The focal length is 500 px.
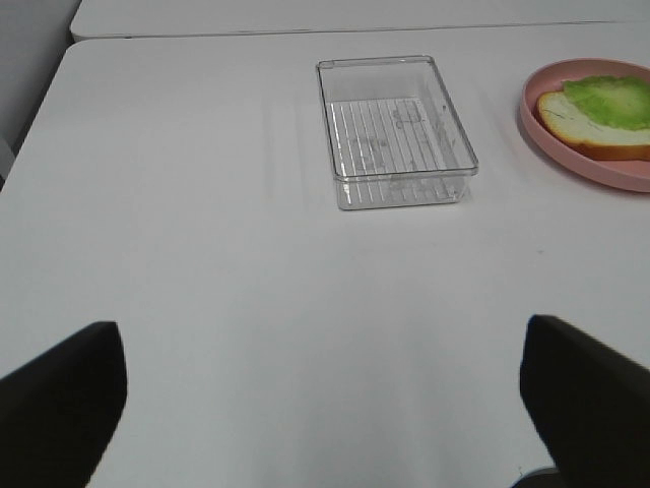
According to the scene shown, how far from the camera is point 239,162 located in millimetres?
523

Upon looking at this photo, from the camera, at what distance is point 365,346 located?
1.262ft

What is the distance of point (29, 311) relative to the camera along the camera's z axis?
40.4cm

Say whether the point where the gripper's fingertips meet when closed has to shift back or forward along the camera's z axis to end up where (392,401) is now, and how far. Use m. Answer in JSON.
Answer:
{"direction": "forward", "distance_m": 0.236}

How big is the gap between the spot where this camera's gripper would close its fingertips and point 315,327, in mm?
279

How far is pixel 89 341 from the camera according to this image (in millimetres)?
104

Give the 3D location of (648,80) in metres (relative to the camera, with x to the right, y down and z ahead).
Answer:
(0.381, -0.165, 0.592)

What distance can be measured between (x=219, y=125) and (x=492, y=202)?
303 millimetres

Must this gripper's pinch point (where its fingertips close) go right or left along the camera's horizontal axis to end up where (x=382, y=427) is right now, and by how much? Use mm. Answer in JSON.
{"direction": "right", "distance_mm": 41}

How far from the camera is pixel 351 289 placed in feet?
1.38

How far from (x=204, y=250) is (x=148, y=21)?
42.9 cm

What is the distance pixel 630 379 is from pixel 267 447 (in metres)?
0.29

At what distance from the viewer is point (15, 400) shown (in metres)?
0.08

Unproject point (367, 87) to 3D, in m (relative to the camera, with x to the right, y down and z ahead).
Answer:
(0.052, -0.157, 0.589)

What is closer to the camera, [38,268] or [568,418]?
[568,418]

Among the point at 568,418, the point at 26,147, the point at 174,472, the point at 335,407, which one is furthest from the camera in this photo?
the point at 26,147

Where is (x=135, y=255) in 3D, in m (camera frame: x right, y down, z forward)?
(-0.164, 0.030, 0.442)

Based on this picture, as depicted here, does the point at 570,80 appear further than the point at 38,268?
Yes

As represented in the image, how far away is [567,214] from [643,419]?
43.5cm

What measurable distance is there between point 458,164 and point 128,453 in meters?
0.36

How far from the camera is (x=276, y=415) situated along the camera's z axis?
1.148 ft

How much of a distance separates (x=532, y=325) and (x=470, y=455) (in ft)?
0.84

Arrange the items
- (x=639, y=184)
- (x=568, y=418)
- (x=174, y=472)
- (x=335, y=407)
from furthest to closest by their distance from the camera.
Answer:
(x=639, y=184)
(x=335, y=407)
(x=174, y=472)
(x=568, y=418)

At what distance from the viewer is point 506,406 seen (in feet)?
1.16

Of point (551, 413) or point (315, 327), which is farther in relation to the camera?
point (315, 327)

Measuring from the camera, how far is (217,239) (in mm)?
454

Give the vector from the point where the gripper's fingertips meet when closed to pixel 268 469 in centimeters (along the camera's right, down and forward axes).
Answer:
(-3.5, 12.8, 20.6)
